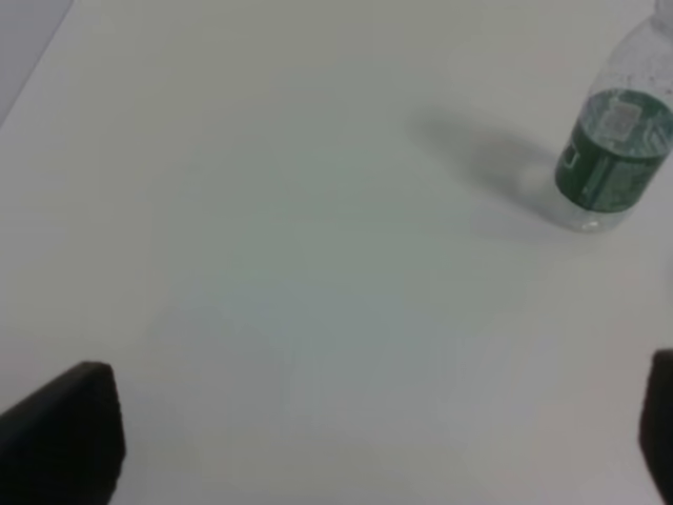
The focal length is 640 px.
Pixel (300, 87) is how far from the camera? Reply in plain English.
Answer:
Pixel (300, 87) lies at roughly 48.5 centimetres from the camera.
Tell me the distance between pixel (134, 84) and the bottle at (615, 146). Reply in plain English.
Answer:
The vector from pixel (134, 84) to the bottle at (615, 146) has a length of 33.7 centimetres.
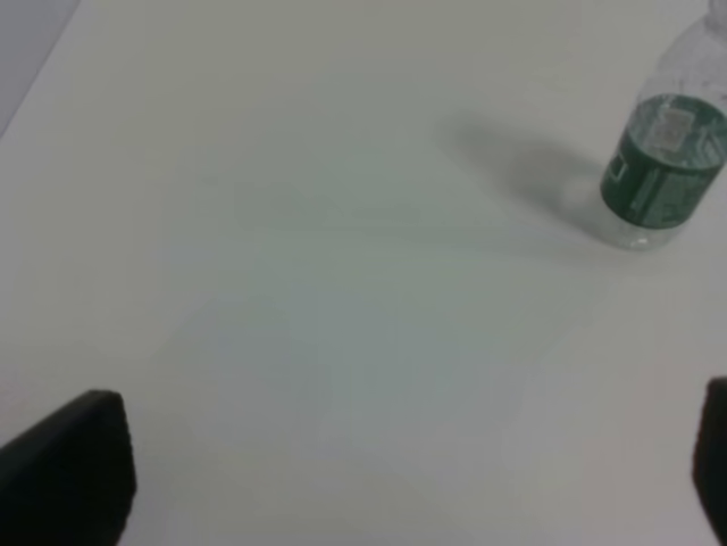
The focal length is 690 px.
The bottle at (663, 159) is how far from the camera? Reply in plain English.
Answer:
The bottle at (663, 159) lies at roughly 34.6 centimetres from the camera.
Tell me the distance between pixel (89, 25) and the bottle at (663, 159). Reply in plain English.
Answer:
The vector from pixel (89, 25) to the bottle at (663, 159) has a length of 42.6 centimetres.
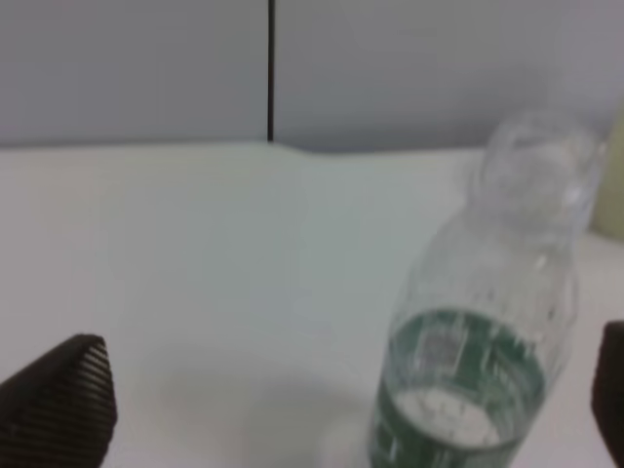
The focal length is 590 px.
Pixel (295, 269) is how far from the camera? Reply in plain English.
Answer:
Pixel (295, 269) lies at roughly 29.4 centimetres from the camera.
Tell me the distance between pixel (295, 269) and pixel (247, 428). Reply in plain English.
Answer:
The vector from pixel (295, 269) to pixel (247, 428) has a length of 9.5 centimetres.
